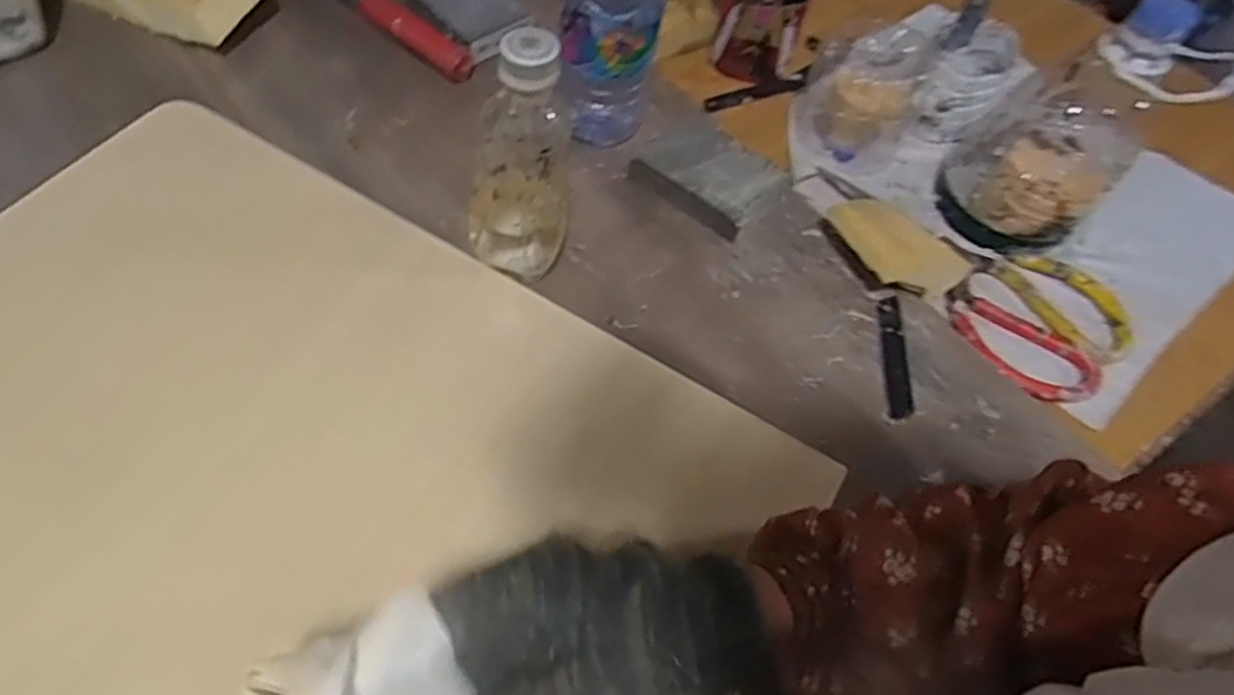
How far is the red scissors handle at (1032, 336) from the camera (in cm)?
49.0
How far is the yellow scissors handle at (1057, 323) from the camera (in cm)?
51.0
